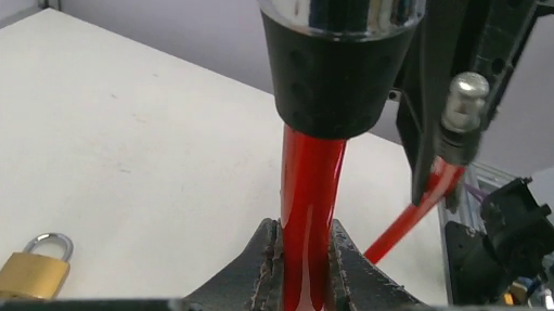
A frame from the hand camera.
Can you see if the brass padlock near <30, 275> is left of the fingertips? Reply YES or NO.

YES

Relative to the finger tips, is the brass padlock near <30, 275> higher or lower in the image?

lower

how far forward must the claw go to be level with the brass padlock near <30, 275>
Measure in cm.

7.7 centimetres

